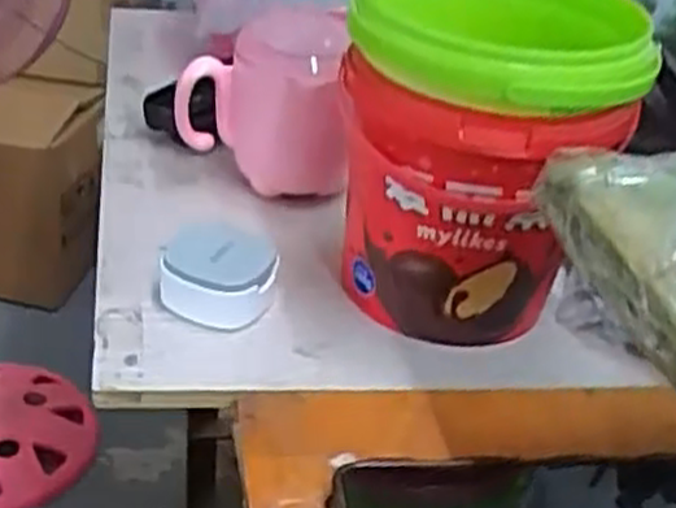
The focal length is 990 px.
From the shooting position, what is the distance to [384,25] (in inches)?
16.95

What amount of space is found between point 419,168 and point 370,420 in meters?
0.112

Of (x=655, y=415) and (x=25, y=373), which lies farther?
(x=25, y=373)

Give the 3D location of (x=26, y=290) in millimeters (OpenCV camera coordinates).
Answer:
(-527, 61, 1637)

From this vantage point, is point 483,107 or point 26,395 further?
point 26,395

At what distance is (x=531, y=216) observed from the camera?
0.445 meters

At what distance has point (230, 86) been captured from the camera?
0.571 meters

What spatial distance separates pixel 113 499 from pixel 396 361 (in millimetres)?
933

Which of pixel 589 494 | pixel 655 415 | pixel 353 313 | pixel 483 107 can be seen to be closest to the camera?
pixel 483 107

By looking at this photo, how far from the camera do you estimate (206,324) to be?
0.481 meters

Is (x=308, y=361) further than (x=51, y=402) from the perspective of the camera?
No

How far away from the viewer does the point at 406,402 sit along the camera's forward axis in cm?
45.1

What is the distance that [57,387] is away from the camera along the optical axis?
1.428 meters

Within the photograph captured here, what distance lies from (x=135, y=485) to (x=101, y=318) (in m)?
0.912

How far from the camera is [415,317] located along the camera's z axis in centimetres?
48.5

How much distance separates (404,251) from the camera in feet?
1.536

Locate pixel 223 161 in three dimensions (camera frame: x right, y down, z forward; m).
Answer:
(-0.070, -0.056, 0.602)

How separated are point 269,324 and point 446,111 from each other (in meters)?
0.144

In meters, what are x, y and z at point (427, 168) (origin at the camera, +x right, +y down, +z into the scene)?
(0.039, -0.037, 0.437)

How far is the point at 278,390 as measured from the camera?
450 millimetres

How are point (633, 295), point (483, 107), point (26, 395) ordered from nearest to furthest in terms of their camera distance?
1. point (633, 295)
2. point (483, 107)
3. point (26, 395)

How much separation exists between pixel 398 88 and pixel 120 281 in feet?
0.602

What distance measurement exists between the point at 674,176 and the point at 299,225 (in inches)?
10.22
